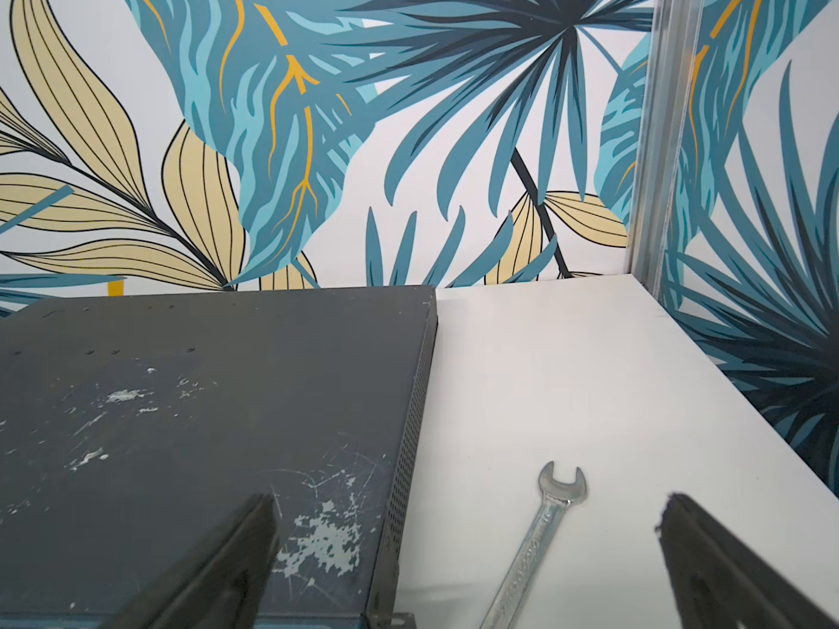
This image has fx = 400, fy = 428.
How should I move, left or right, to get my gripper in line with the wrench?
(a) right
(b) left
(a)

Please tell me the depth of the wrench as seen from the camera.
(a) 47 cm
(b) 90 cm
(c) 25 cm
(c)

